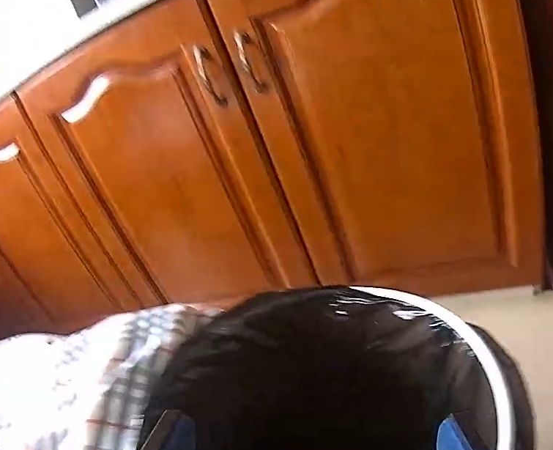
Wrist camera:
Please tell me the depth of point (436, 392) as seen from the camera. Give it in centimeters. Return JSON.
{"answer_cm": 23.4}
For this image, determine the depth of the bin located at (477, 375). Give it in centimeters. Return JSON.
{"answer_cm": 19.2}
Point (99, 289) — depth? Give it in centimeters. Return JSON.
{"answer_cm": 105.6}
